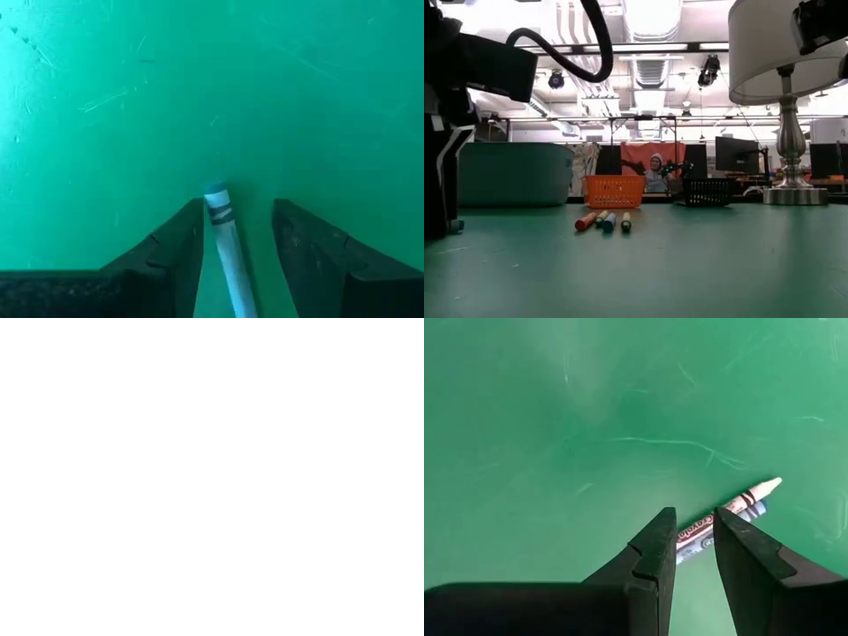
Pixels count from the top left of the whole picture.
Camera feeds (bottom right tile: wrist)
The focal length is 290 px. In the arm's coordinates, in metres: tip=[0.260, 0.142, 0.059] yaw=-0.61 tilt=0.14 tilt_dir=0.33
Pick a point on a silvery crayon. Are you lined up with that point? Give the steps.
Silvery crayon: pixel (753, 511)
Spot straight below the gripper: (683, 480)
Gap right in the picture ≈ 0.044 m
Gap up in the picture ≈ -0.021 m
Picture right, in the arm's axes = (cos(yaw), sin(yaw)) = (cos(-0.61), sin(-0.61)) = (0.820, -0.573)
Picture up, in the arm's axes = (-sin(yaw), cos(yaw)) = (0.573, 0.820)
Move = gap right · picture right + gap up · picture up = 0.044 · (0.820, -0.573) + (-0.021) · (0.573, 0.820) = (0.024, -0.042) m
Goal = tip + move = (0.260, 0.142) + (0.024, -0.042) = (0.284, 0.100) m
Distance to move = √(0.024² + (-0.042)²) = 0.048 m
Lined up (within 0.02 m)? 0.048 ≥ 0.02, so no
